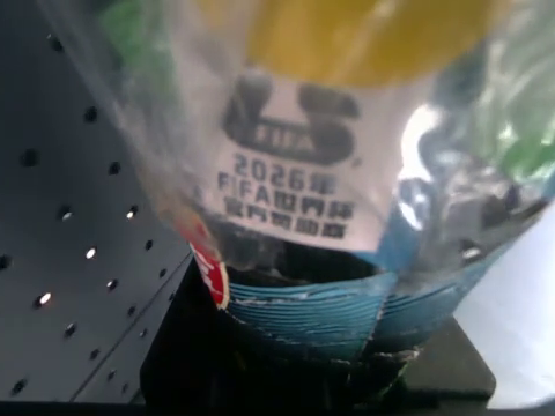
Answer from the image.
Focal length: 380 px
What distance separates point (x=36, y=76) from the camera?
=> Estimated at 0.104 meters.
How far is point (x=100, y=398) from me, looking through this camera?
=> Close to 0.190 meters.
What's the depth of point (x=155, y=320) in this frame?
=> About 0.214 meters from the camera.
